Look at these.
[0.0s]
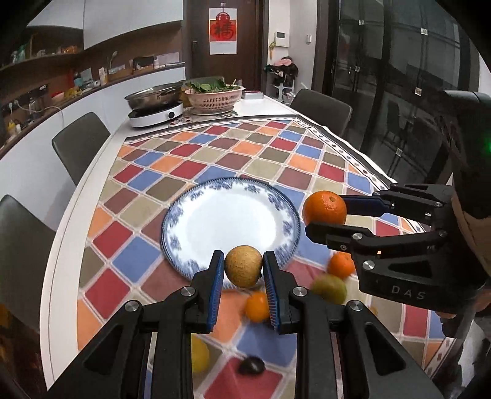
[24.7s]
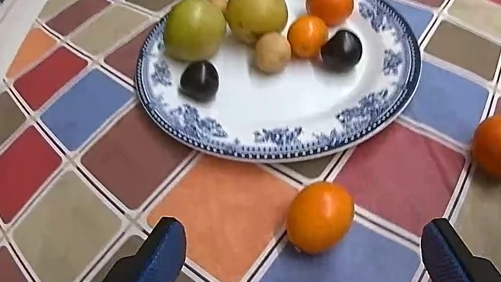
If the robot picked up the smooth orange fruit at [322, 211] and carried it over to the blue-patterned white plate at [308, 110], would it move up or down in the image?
Up.
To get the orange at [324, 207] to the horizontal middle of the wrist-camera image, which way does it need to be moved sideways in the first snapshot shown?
Left.
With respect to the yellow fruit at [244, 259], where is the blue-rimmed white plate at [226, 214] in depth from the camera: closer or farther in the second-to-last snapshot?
Farther.
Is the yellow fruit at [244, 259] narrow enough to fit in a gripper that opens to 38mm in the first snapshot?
Yes.
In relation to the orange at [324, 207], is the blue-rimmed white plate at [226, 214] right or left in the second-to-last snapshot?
Left.
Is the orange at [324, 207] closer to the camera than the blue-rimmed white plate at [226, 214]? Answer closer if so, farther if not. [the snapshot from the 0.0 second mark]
Closer.
